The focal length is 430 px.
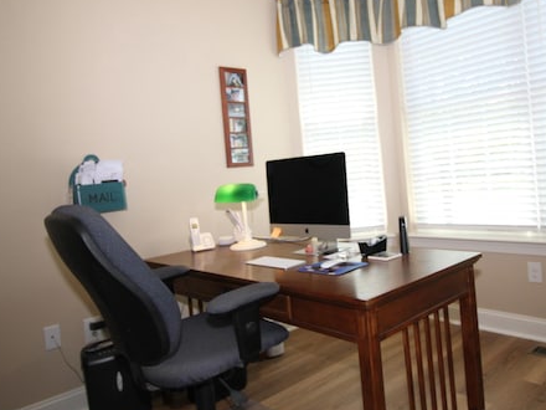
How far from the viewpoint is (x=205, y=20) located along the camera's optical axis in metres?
2.83

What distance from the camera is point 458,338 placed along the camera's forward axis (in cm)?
265

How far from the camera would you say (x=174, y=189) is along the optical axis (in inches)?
107

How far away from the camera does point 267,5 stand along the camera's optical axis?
10.2 feet

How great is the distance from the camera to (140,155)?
8.51 ft

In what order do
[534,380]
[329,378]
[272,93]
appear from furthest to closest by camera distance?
[272,93]
[329,378]
[534,380]

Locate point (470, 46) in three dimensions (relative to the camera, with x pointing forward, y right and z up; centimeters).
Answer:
(262, 126, 101)

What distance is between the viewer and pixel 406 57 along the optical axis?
298 centimetres

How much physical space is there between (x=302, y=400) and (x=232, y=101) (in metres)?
1.88

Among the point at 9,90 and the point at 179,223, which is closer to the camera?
the point at 9,90

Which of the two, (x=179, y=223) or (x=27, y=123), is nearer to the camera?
(x=27, y=123)

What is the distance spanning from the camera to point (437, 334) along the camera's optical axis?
1604 millimetres

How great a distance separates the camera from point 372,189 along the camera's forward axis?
3159 mm

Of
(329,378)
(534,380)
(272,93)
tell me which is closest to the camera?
(534,380)

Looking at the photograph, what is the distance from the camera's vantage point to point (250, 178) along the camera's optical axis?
3.03 meters

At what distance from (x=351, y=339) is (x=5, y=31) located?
2.15 meters

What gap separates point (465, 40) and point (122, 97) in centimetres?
213

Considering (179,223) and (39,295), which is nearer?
(39,295)

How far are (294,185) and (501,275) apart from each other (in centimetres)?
150

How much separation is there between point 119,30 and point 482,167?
7.63 feet

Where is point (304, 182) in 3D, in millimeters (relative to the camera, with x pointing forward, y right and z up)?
(2147, 161, 115)

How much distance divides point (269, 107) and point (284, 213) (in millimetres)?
1098

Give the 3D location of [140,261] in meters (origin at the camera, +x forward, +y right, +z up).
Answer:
(1.42, -0.41, -0.17)
